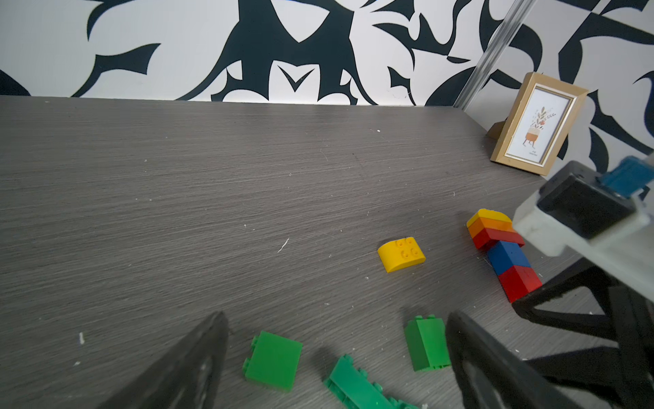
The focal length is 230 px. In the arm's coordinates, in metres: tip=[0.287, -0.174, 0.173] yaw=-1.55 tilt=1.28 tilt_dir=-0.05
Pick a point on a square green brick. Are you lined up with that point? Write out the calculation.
Square green brick: pixel (271, 367)
Spot straight below the gripper: (292, 391)
Offset right in the picture ≈ -0.022 m
Offset up in the picture ≈ 0.009 m
Picture right, in the arm's axes = (cos(yaw), sin(yaw)) = (cos(-1.55), sin(-1.55)) = (0.021, -1.000)
Picture up, in the arm's axes = (-sin(yaw), cos(yaw)) = (1.000, 0.021)
Move = offset right * picture right + offset up * picture up = -0.022 * (0.021, -1.000) + 0.009 * (1.000, 0.021) = (0.009, 0.022) m
Target = tip + move = (0.287, -0.174) + (0.009, 0.022) = (0.296, -0.152) m
Length of the move = sqrt(0.009^2 + 0.022^2) = 0.024 m
Lined up (within 0.02 m)? 0.024 >= 0.02, so no
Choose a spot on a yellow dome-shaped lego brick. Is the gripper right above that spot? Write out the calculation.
Yellow dome-shaped lego brick: pixel (400, 253)
Spot straight below the gripper: (292, 391)
Offset right in the picture ≈ 0.125 m
Offset up in the picture ≈ 0.136 m
Picture right, in the arm's axes = (cos(yaw), sin(yaw)) = (cos(-1.55), sin(-1.55)) = (0.021, -1.000)
Picture up, in the arm's axes = (-sin(yaw), cos(yaw)) = (1.000, 0.021)
Move = offset right * picture right + offset up * picture up = 0.125 * (0.021, -1.000) + 0.136 * (1.000, 0.021) = (0.139, -0.122) m
Target = tip + move = (0.287, -0.174) + (0.139, -0.122) = (0.426, -0.296) m
Length of the move = sqrt(0.139^2 + (-0.122)^2) = 0.185 m
Lined up (within 0.02 m)? 0.185 >= 0.02, so no
